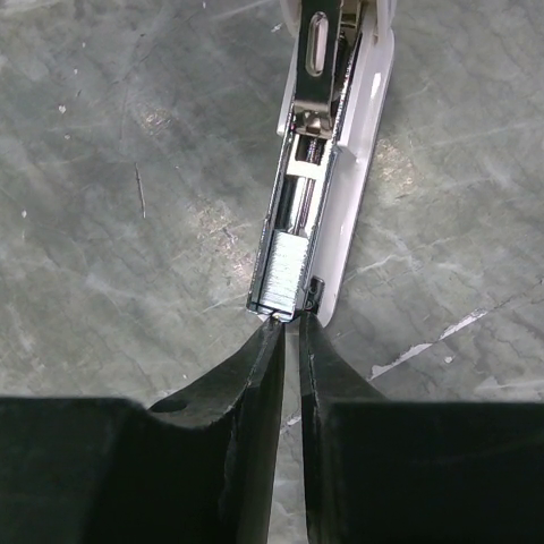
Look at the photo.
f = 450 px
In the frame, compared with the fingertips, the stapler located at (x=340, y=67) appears higher.
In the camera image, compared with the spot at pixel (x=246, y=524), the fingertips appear higher.
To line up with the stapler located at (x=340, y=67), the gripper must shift right.
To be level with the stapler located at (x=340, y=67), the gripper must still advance 5 cm.
